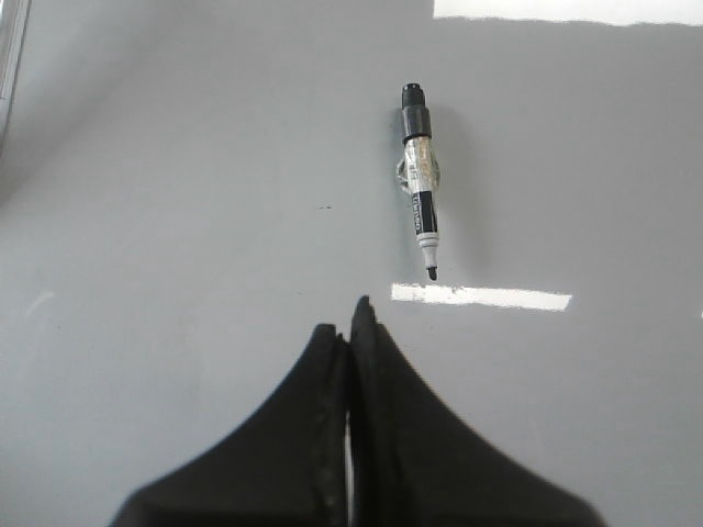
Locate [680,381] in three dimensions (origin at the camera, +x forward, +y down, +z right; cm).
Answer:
(34.7, 9.1, 21.0)

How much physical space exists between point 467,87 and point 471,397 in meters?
0.214

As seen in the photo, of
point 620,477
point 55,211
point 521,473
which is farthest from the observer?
point 55,211

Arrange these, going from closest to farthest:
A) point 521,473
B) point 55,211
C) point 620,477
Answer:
point 521,473 → point 620,477 → point 55,211

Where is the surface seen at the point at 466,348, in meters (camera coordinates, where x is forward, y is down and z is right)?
(0.352, 0.071, 0.074)

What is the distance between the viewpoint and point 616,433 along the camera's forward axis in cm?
34.2

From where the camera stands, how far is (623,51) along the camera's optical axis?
390mm

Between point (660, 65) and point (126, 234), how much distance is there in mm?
393

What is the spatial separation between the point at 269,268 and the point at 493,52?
0.223 meters

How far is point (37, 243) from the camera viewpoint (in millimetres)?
369

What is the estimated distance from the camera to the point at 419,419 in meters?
0.080

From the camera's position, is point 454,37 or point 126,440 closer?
point 126,440

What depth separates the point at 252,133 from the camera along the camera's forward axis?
0.384 meters

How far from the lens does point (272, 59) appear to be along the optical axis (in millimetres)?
396

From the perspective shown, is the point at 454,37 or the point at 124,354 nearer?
the point at 124,354

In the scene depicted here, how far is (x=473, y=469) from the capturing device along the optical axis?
0.216ft

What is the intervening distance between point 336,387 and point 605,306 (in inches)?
12.22

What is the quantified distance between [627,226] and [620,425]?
129 millimetres

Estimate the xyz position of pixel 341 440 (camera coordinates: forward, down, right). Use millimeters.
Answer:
(85, 32, -2)

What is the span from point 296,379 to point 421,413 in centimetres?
2.4

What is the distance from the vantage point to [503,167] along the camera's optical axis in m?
0.375

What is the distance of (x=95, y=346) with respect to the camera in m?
0.353

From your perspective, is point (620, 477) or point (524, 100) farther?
point (524, 100)
